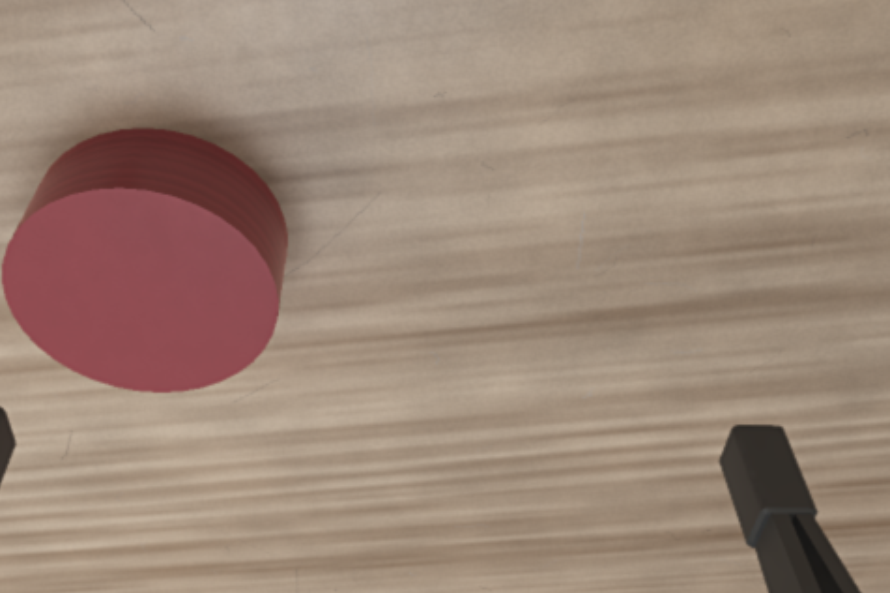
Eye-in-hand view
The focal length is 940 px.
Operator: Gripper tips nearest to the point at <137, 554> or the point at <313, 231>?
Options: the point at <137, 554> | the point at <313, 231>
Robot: the point at <313, 231>
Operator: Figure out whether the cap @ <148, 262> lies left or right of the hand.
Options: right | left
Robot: left
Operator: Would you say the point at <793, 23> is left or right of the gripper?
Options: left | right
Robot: right
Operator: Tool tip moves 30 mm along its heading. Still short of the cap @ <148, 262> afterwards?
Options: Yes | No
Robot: Yes
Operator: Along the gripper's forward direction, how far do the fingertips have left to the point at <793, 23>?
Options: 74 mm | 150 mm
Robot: 74 mm
